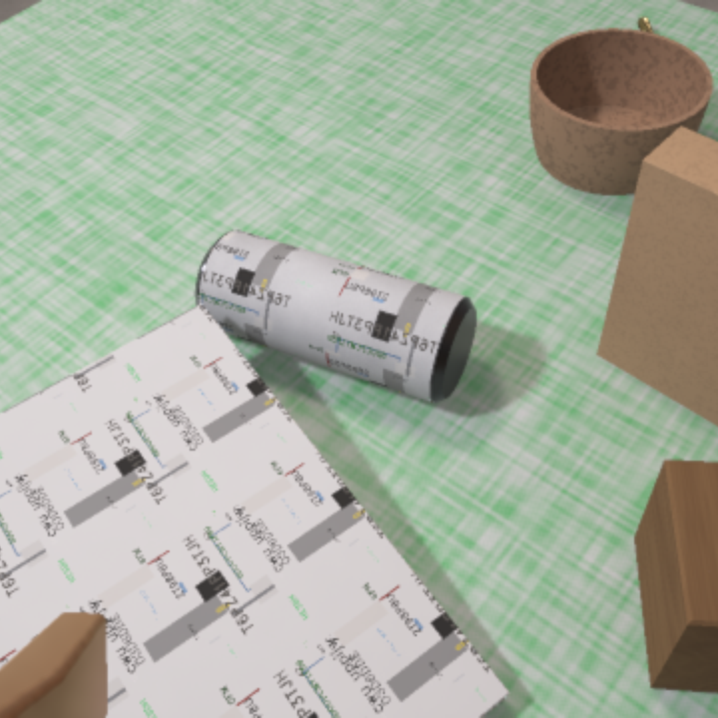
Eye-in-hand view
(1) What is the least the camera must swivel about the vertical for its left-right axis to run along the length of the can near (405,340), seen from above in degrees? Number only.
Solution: 25
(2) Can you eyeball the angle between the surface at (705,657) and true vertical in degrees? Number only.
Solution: 0
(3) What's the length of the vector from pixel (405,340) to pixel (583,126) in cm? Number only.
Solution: 17.7
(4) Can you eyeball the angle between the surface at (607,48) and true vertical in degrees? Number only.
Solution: 3
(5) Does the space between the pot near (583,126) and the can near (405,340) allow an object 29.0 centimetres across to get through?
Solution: no
